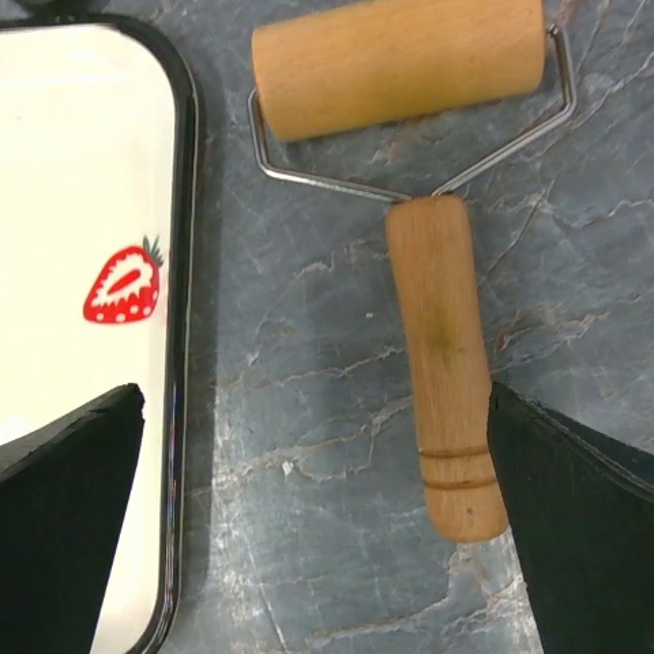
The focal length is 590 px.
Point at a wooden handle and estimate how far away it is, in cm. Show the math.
Location: (444, 354)
Endpoints: (423, 198), (470, 541)
Size in the image = √((470 - 423)² + (541 - 198)²) = 346 px
Real size ≈ 11.4 cm
Distance = focal length × real size / size in the image = 590 × 11.4 / 346 = 19.4 cm
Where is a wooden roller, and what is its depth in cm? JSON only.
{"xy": [399, 61], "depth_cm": 18.9}
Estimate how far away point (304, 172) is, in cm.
23.1
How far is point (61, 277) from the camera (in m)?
0.24
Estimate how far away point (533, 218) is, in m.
0.21
